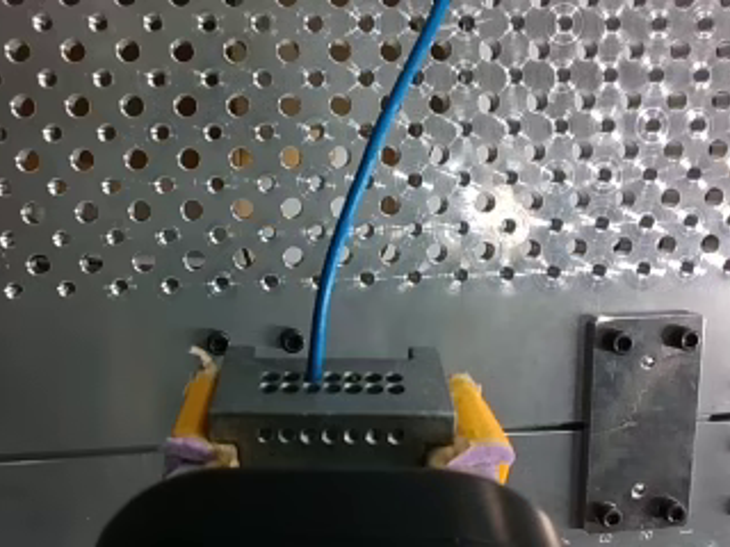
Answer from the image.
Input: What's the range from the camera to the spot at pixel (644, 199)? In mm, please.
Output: 299 mm
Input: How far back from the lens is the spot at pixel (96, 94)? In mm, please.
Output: 257 mm
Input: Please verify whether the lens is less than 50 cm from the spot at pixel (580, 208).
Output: yes
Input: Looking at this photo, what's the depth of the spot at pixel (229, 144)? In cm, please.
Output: 26.7 cm
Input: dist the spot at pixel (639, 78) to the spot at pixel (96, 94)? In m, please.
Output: 0.216 m
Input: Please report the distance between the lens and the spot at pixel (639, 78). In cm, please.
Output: 29.0 cm
